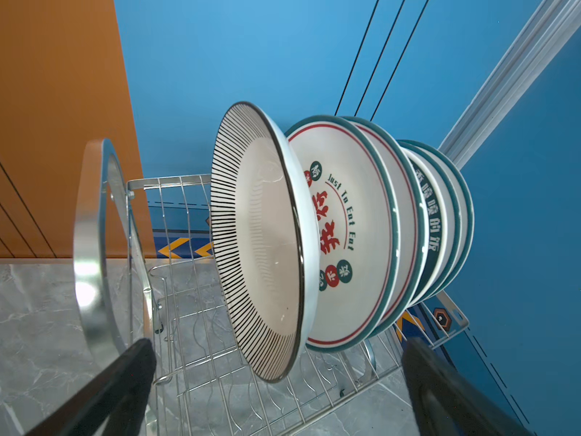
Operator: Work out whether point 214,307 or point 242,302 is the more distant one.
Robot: point 214,307
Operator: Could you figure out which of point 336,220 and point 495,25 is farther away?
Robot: point 495,25
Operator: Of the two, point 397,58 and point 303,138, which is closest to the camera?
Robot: point 303,138
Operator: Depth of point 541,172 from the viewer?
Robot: 15.4in
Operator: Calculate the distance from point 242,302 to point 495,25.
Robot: 20.7in
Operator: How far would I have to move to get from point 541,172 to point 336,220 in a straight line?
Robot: 15.6in
